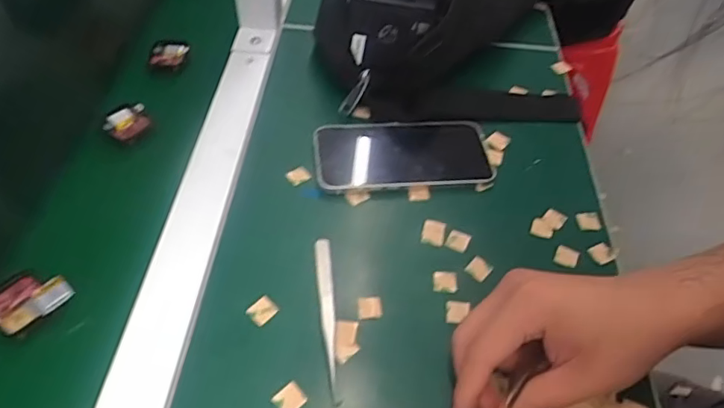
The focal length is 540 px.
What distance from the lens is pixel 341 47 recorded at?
48.6 cm

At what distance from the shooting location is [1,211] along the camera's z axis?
2.953ft

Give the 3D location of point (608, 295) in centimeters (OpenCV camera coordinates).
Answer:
(13.9, 5.2, 30.5)

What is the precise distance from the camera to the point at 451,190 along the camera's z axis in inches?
17.49

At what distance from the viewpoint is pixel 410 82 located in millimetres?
484

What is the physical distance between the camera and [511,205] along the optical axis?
446 mm

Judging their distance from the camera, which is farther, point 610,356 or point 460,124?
point 460,124

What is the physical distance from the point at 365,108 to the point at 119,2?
124.3 cm

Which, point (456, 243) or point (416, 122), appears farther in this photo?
point (416, 122)

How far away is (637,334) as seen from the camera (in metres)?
0.31

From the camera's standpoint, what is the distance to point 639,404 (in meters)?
0.34

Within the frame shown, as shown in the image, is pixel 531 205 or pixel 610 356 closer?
pixel 610 356

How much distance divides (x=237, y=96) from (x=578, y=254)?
0.35m

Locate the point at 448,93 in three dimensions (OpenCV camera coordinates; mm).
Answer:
(78, -101, 492)

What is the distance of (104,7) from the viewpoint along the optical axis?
1.49 meters

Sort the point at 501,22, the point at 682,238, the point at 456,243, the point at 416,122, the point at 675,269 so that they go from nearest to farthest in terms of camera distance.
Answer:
the point at 675,269 < the point at 456,243 < the point at 416,122 < the point at 501,22 < the point at 682,238

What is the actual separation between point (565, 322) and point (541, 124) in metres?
0.26

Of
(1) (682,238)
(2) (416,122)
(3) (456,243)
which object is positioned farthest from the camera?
(1) (682,238)

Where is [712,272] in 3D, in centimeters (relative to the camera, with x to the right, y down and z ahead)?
(21.6, 4.2, 33.4)

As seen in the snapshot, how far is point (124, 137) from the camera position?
0.46 metres

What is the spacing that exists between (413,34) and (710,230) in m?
1.29

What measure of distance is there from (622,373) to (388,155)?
0.783 feet

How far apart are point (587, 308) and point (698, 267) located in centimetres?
10.0
